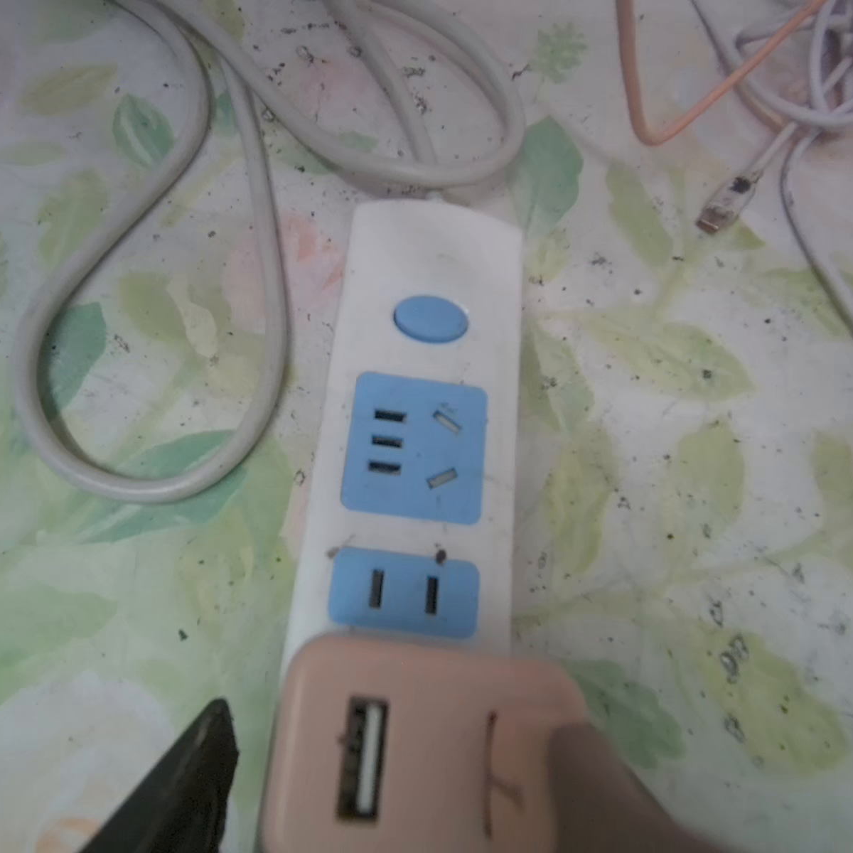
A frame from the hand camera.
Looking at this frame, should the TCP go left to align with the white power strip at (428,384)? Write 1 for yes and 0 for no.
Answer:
0
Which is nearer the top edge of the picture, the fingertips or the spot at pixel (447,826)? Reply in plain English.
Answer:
The fingertips are closer to the top edge than the spot at pixel (447,826).
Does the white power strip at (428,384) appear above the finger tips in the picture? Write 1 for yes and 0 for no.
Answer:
1.
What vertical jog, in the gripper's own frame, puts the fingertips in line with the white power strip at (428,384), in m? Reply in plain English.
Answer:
In gripper coordinates, the vertical correction needed to align with the white power strip at (428,384) is 0.046 m up.
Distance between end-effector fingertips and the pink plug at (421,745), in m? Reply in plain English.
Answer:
From the end effector fingertips to the pink plug at (421,745) it is 0.019 m.
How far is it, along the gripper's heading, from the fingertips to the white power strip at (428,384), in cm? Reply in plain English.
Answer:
The forward offset of the white power strip at (428,384) from the gripper's fingertips along the approach axis is 5.7 cm.
